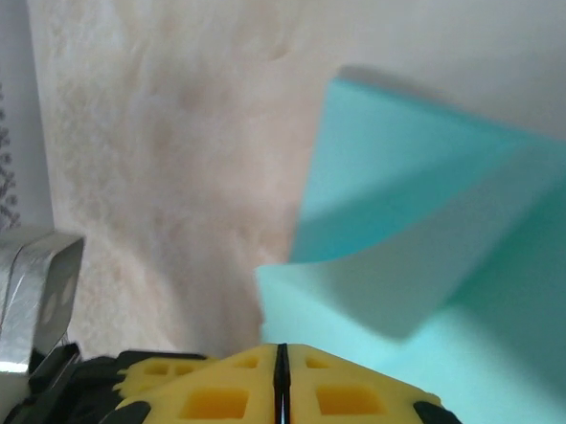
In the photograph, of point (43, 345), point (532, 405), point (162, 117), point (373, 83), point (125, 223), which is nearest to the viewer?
point (532, 405)

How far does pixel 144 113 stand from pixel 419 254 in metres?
0.199

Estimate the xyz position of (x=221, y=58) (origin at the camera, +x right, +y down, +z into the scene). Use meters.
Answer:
(-0.027, -0.067, 0.166)

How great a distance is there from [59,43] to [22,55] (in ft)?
0.630

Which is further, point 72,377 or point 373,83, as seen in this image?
point 72,377

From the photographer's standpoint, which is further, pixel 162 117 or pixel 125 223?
pixel 125 223

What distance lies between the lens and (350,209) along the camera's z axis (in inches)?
4.78

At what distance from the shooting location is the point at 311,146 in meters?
0.131

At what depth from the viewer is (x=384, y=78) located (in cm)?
10.6

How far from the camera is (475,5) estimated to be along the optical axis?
8.6 cm

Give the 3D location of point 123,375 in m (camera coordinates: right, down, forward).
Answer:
(-0.066, 0.068, 0.153)

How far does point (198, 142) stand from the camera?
0.190m

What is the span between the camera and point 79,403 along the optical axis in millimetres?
140

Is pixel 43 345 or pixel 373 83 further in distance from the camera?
pixel 43 345

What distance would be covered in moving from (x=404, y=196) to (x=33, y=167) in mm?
589

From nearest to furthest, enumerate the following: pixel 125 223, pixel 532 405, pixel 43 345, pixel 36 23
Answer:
pixel 532 405 → pixel 43 345 → pixel 125 223 → pixel 36 23

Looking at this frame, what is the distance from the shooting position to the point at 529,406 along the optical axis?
0.288ft

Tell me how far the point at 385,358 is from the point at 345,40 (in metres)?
0.097

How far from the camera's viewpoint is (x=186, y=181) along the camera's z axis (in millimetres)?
206

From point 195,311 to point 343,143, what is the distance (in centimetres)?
14.3

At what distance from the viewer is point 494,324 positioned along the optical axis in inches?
3.60

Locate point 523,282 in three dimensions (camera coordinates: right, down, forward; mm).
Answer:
(55, 16, 85)

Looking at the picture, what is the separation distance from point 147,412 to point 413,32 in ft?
0.343
